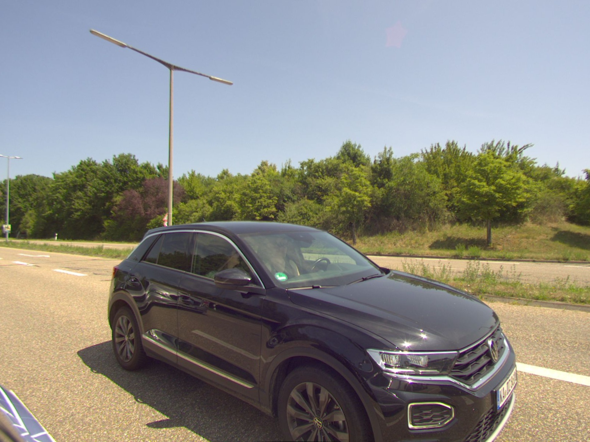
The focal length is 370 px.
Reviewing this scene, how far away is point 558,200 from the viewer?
96.7 feet

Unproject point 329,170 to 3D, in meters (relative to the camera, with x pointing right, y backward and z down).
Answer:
(3.38, -35.46, -4.74)

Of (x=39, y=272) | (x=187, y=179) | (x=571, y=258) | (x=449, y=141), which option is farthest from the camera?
(x=187, y=179)

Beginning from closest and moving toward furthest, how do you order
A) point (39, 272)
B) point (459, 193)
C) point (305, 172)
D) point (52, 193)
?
point (39, 272) < point (459, 193) < point (305, 172) < point (52, 193)

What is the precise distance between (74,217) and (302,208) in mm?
43544

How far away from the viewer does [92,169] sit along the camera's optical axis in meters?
61.7

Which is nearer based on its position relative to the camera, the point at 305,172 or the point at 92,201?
the point at 305,172

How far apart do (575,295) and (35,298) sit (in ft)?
35.9

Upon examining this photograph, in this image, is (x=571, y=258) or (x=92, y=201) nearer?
(x=571, y=258)

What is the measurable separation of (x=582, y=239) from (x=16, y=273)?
108 ft

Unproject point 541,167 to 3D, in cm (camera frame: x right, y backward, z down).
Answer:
(2417, -3569, -513)

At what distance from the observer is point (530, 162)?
32.3 meters

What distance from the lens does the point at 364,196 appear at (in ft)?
92.7

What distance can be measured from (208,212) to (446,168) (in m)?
25.5

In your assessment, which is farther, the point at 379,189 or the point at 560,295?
the point at 379,189

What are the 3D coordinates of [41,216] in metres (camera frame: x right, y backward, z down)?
(-48.36, -70.93, -0.92)

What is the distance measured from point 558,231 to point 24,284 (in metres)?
32.1

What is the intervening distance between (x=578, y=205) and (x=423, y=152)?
12.0 metres

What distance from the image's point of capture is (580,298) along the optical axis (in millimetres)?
6470

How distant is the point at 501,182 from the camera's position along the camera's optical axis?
74.7 feet

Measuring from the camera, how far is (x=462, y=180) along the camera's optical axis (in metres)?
30.3

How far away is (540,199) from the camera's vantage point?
1212 inches

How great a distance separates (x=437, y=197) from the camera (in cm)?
2896
